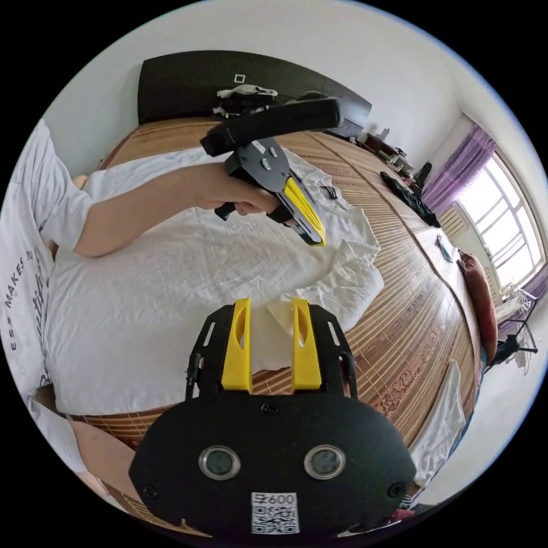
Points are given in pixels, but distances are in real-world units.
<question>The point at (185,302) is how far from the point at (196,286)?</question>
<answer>2.8 centimeters</answer>
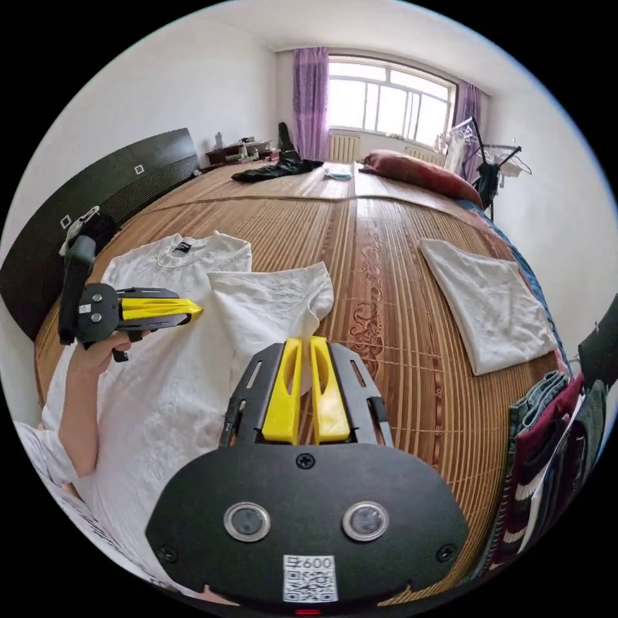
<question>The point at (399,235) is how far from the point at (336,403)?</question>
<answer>50.6 centimeters</answer>
